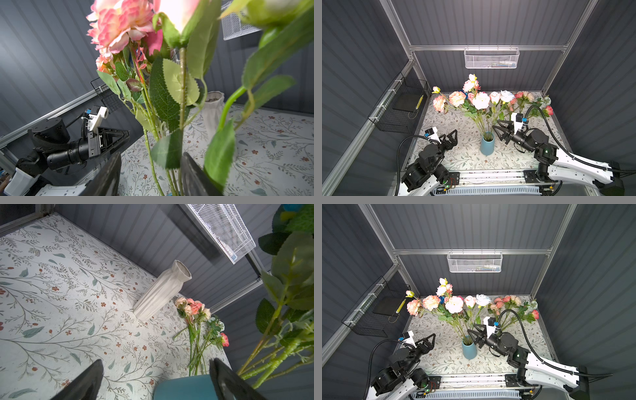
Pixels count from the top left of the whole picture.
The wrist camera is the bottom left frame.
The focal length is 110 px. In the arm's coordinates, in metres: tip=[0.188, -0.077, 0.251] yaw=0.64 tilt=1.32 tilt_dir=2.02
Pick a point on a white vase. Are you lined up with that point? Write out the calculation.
White vase: pixel (163, 292)
Where the gripper would land if lowered vertically: (86, 399)
Offset right in the image: about 0.090 m
Offset up in the image: about 0.233 m
Image right, in the arm's axes = (cos(yaw), sin(yaw)) = (cos(0.64), sin(0.64)) = (0.802, 0.597)
Image up, in the arm's axes = (-sin(yaw), cos(yaw)) = (-0.597, 0.802)
Move = offset right * image right + offset up * image up = 0.090 * (0.802, 0.597) + 0.233 * (-0.597, 0.802) = (-0.067, 0.241) m
New position = tip + move = (0.188, -0.077) + (-0.067, 0.241) = (0.121, 0.164) m
Distance to move = sqrt((-0.067)^2 + 0.241^2) = 0.250 m
Lined up (within 0.02 m)? 0.250 >= 0.02, so no
